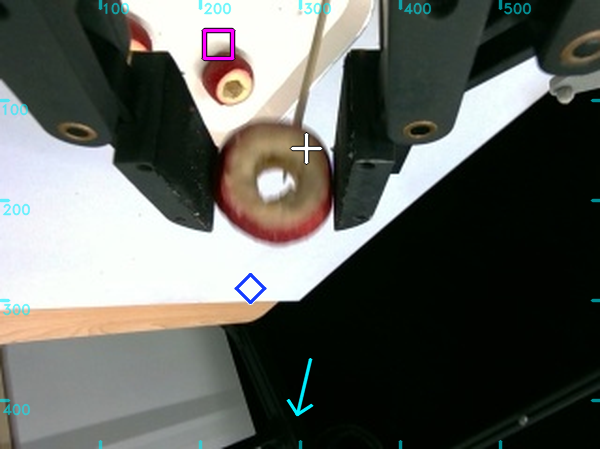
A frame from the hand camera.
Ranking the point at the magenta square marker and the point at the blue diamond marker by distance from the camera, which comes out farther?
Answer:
The point at the blue diamond marker
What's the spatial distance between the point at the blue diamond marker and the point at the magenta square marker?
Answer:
Approx. 0.366 m
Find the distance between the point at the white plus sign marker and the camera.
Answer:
Approx. 0.088 m
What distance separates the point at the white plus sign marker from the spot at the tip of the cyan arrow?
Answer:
Approx. 1.549 m
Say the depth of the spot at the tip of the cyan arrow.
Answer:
Approx. 1.467 m
